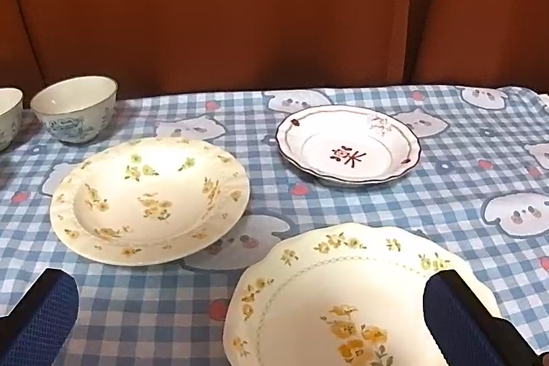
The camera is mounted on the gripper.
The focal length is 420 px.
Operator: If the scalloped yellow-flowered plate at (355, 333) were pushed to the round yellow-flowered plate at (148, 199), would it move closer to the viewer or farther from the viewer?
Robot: farther
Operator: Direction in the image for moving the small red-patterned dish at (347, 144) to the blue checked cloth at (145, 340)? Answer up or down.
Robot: down
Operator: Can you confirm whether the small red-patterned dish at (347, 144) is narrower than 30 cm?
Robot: yes
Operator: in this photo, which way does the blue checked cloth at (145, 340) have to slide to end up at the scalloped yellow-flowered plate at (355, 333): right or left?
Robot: right
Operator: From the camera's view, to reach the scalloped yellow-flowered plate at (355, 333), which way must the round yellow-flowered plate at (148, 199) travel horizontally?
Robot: right
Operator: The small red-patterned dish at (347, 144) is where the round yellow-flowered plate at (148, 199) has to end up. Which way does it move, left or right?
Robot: right
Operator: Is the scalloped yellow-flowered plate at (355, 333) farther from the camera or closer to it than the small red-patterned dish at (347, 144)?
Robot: closer
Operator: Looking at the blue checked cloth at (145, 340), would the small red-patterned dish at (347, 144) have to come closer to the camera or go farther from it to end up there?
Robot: closer
